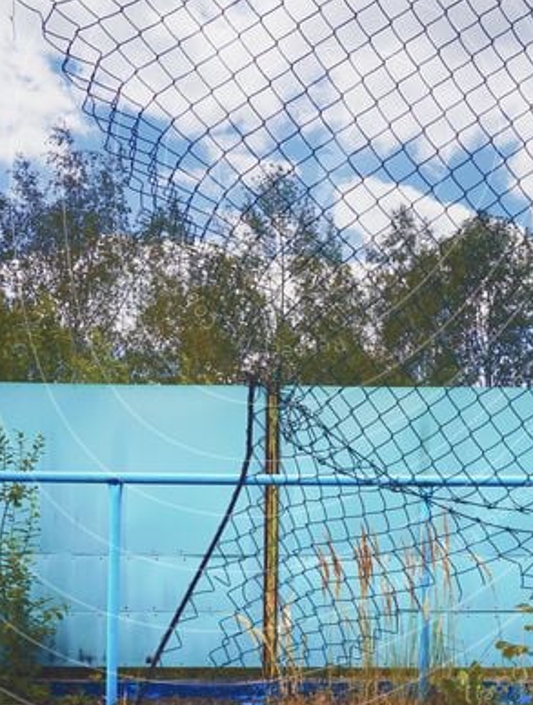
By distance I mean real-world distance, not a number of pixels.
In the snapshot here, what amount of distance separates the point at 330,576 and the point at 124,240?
1.40 m

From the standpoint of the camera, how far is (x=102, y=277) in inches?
147

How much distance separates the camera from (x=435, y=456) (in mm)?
4409

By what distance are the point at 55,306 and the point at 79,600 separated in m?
1.17

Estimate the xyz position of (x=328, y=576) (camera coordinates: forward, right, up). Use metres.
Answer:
(3.86, 0.21, -0.75)

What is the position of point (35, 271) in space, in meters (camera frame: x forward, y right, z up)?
(3.81, -0.79, 0.28)

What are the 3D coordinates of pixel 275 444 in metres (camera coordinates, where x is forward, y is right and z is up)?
(3.82, 0.03, -0.31)

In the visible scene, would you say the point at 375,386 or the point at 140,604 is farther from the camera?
the point at 140,604

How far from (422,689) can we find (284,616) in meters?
0.54

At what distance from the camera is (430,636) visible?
377 cm

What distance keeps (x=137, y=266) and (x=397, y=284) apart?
3.83 ft

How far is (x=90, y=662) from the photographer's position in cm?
445

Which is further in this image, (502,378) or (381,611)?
(381,611)

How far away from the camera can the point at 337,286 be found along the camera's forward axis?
2369 mm

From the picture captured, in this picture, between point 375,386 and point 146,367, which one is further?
point 146,367

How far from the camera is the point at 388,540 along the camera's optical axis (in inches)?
158

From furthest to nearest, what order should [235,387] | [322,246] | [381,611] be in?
1. [235,387]
2. [381,611]
3. [322,246]

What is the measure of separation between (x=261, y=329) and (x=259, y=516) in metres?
2.04

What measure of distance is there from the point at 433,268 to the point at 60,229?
1.51 meters

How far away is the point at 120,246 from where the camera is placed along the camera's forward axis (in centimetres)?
341

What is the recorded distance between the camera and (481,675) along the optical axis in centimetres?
374

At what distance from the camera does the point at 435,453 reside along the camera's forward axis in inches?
176

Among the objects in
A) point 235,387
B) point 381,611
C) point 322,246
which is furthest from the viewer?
point 235,387
